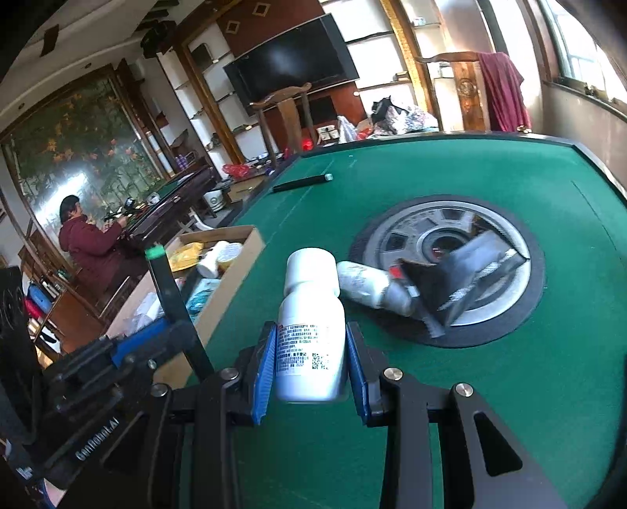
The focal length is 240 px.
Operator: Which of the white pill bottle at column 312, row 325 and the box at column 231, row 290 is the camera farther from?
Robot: It would be the box.
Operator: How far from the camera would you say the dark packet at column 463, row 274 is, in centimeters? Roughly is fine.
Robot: About 16 cm.
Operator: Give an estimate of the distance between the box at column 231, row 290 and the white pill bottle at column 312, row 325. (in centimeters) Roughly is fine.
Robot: I get 23 cm.
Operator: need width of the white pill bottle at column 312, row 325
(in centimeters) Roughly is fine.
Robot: 3 cm
